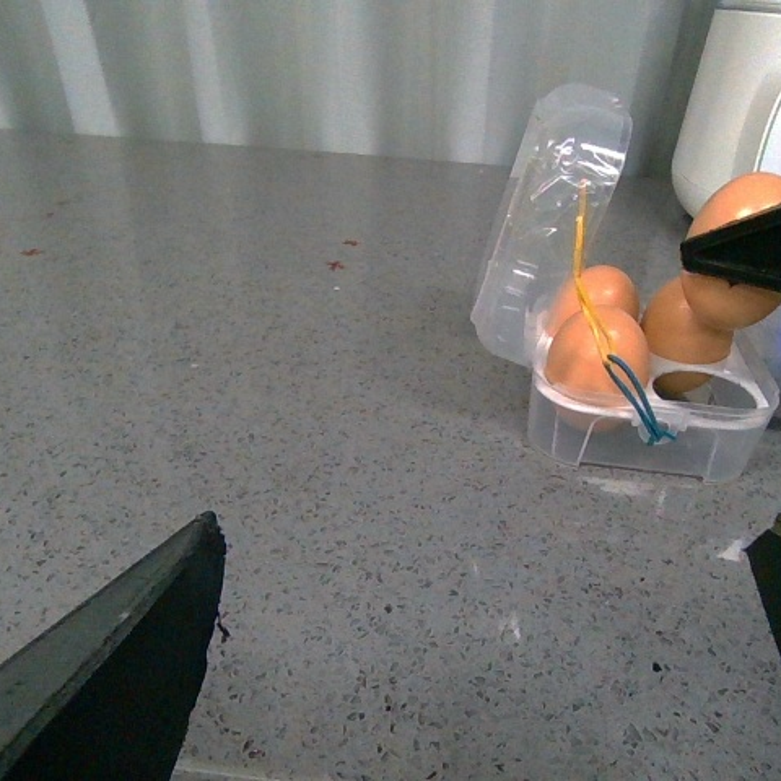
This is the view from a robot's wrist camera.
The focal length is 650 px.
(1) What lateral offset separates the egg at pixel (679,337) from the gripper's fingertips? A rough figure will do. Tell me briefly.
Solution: Around 0.10 m to the right.
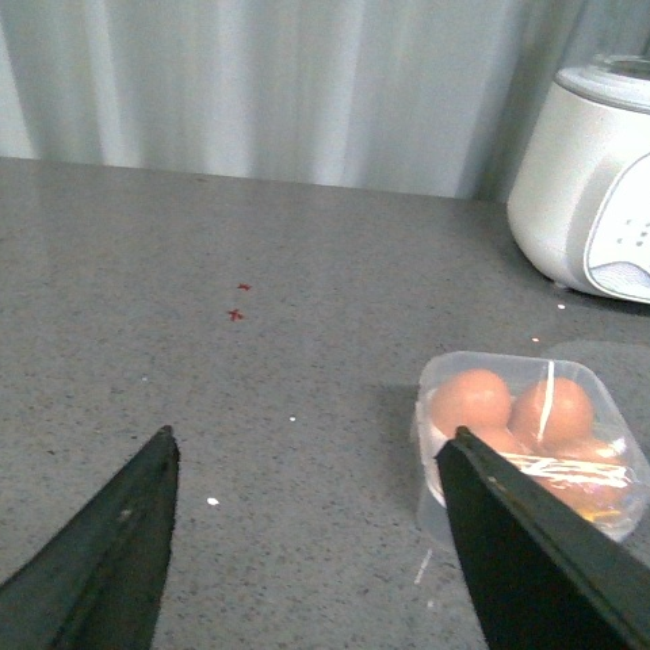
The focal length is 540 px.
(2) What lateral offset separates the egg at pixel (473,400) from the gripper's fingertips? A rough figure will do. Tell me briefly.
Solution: Around 0.11 m to the right.
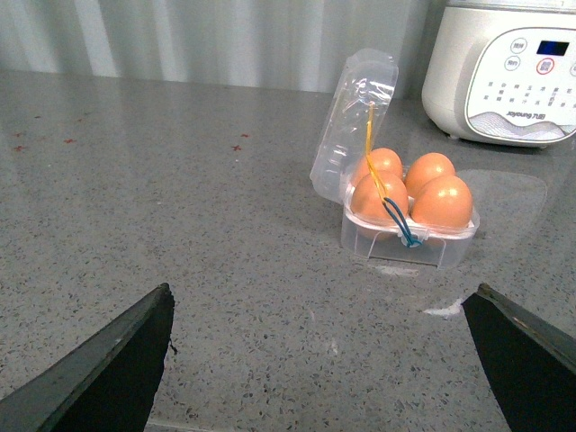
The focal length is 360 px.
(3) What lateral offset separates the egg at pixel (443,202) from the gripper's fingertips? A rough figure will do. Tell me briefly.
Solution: Around 0.10 m to the right.
